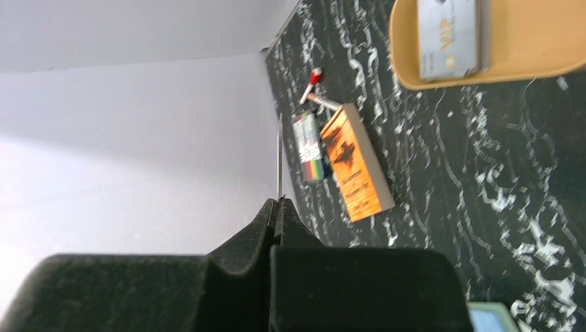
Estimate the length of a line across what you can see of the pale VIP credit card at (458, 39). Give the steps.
True size ≈ 6.0 cm
Opposite edges: (419, 39), (480, 39)
Apparent size = 480 − 419 = 61 px
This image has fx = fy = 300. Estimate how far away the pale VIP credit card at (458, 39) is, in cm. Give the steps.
Depth = focal length × true size / apparent size = 300 × 6.0 / 61 = 29.5 cm
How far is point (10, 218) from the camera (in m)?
0.641
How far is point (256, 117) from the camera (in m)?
0.850
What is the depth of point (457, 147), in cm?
32.2
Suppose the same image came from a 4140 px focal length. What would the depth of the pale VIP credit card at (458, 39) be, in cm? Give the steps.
Depth = focal length × true size / apparent size = 4140 × 6.0 / 61 = 407.2 cm
